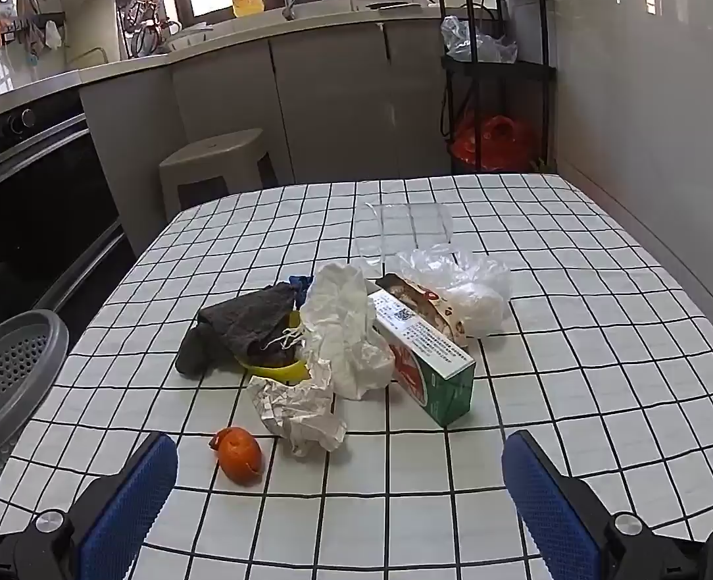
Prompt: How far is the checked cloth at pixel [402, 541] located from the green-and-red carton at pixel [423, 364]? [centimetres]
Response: Estimated: 11cm.

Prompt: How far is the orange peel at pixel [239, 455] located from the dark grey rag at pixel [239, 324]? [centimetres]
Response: Estimated: 11cm.

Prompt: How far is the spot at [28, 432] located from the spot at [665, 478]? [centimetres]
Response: Estimated: 53cm.

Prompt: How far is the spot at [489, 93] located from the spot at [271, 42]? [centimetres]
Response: Estimated: 69cm.

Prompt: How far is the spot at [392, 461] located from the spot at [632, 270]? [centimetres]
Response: Estimated: 35cm.

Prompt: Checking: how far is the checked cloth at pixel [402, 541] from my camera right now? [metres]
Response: Around 0.19m.

